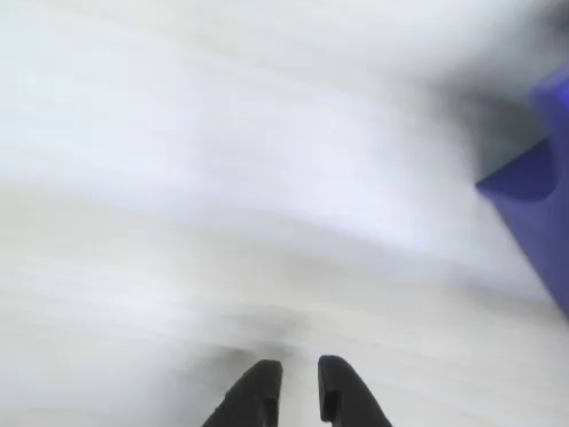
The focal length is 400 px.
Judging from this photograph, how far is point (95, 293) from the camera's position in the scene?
0.120 m

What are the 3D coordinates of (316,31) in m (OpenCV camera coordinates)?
(0.010, -0.060, 0.140)

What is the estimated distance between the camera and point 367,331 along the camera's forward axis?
0.134m

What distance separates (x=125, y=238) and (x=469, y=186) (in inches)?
4.58

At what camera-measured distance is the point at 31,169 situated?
0.121 m

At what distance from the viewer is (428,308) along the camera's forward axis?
0.138m

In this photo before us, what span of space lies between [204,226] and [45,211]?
2.00 inches

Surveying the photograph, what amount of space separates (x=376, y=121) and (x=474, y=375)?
0.301ft

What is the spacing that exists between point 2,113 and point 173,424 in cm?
11.4

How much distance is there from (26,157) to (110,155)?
26 mm

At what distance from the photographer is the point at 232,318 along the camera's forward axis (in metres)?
0.126

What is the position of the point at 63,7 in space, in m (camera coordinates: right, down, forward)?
(-0.071, -0.066, 0.128)

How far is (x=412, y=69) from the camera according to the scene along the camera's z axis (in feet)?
0.473

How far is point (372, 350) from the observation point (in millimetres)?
134

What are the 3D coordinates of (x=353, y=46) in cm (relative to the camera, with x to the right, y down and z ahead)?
(2.3, -5.5, 14.2)

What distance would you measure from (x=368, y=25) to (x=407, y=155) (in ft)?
0.148

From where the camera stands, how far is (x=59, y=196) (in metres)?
0.122

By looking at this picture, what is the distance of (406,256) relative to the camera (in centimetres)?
13.8
